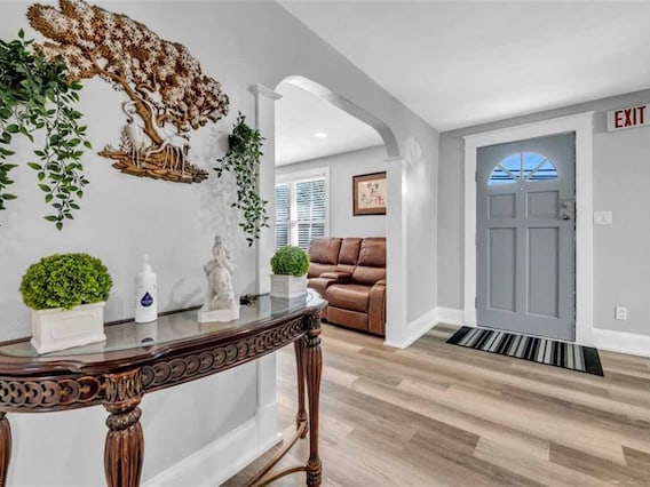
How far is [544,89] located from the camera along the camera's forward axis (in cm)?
273

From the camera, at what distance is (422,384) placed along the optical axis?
92.0 inches

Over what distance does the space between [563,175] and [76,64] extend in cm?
372

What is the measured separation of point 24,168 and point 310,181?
4517 millimetres

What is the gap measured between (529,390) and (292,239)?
408 cm

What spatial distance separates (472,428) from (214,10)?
2498mm

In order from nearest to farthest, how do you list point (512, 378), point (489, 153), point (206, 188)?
point (206, 188) → point (512, 378) → point (489, 153)

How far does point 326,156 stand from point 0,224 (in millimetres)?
4458

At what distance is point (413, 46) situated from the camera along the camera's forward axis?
6.90 ft

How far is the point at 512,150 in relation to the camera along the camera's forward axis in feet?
11.0

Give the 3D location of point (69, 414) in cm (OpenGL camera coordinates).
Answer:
(-83, -55, -105)

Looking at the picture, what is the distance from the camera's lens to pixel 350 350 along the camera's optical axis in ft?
10.0

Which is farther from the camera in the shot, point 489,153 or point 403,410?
point 489,153

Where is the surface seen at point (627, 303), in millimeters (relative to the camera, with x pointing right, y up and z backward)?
(2712, -538, -2853)

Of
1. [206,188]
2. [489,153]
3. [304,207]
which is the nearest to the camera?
[206,188]

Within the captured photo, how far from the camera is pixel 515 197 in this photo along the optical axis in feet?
10.9

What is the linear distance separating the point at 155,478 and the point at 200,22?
1.86 metres

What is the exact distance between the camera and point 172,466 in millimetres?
1296

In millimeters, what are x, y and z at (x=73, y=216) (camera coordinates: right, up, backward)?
(-810, 87, -1048)

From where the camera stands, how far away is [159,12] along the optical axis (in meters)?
1.26

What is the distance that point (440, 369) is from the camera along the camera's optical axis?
2.58 meters

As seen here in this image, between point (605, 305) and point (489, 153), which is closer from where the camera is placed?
point (605, 305)
